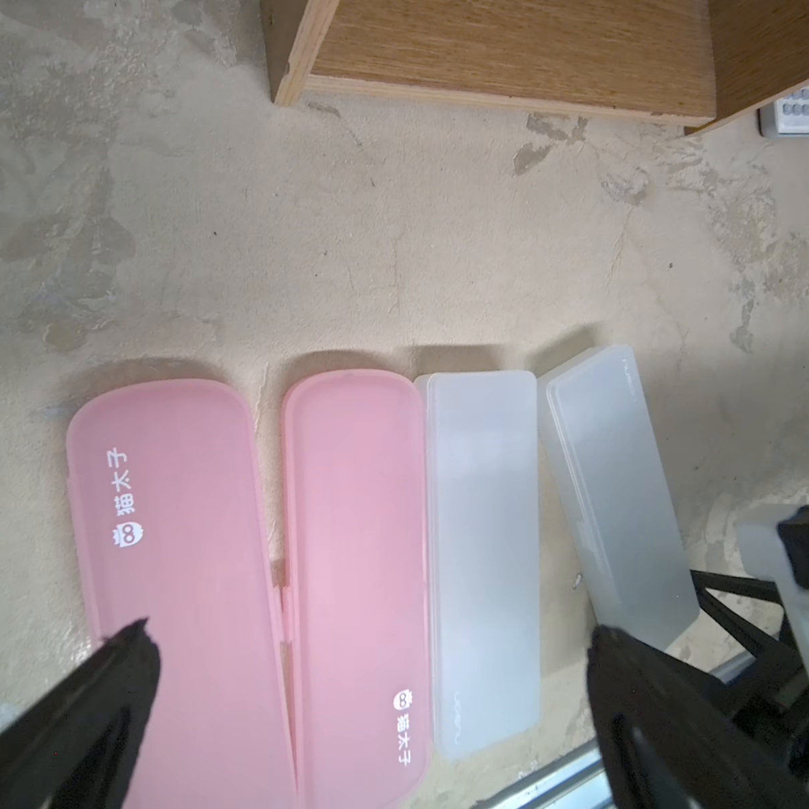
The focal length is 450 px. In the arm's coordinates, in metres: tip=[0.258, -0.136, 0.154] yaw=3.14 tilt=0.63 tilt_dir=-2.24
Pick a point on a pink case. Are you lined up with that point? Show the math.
Pink case: pixel (354, 414)
Going straight down, the gripper lands at: (268, 513)
Gap right in the image ≈ 0.041 m
Gap up in the image ≈ 0.043 m
Image right, in the arm's axes = (cos(yaw), sin(yaw)) = (cos(3.14), sin(3.14)) = (-1.000, 0.002)
Image up, in the arm's axes = (-sin(yaw), cos(yaw)) = (-0.002, -1.000)
Move = gap right * image right + gap up * image up = 0.041 * (-1.000, 0.002) + 0.043 * (-0.002, -1.000) = (-0.041, -0.043) m
Target = tip + move = (0.258, -0.136) + (-0.041, -0.043) = (0.217, -0.179) m
Length of the move = sqrt((-0.041)^2 + (-0.043)^2) = 0.059 m
Lined up (within 0.02 m)? 0.059 >= 0.02, so no
